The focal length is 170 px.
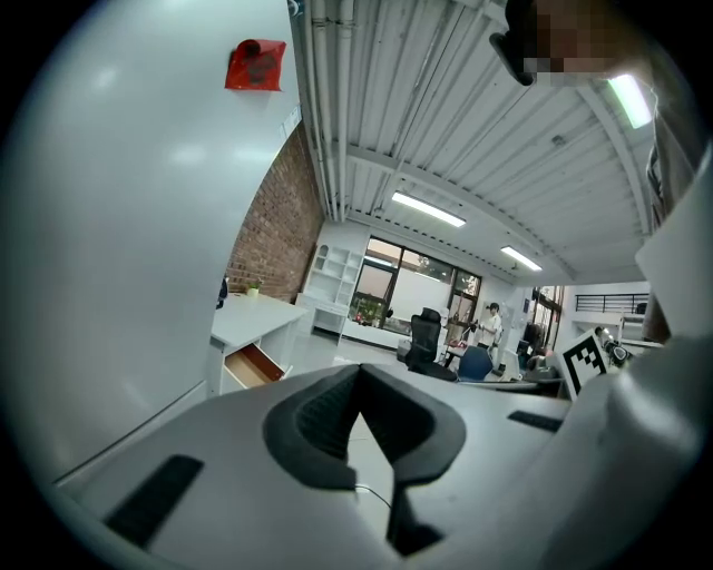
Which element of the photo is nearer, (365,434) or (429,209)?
(365,434)

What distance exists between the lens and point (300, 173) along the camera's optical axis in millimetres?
1723

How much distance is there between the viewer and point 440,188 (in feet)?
6.360

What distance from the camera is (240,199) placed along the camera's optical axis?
1.082 ft

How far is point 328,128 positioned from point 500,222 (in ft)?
8.573

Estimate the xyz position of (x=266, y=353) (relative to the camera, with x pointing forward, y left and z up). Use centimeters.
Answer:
(130.1, 78.5, -60.0)

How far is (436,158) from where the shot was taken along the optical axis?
5.531 feet

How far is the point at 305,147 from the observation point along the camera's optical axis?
1.579 metres

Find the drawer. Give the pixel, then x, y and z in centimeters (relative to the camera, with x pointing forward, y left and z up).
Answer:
[252,365], at (77.7, 57.0, -44.2)

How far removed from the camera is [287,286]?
8.658 ft

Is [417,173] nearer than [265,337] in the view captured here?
No

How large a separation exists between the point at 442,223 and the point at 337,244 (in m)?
2.242

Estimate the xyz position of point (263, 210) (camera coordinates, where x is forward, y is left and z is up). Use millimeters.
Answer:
(1340, 849, 661)

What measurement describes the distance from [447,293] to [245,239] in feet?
13.650

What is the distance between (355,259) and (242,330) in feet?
9.703

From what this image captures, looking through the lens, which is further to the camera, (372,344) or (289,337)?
(372,344)

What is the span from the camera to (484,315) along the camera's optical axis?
12.691ft

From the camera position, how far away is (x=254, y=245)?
1.387 metres
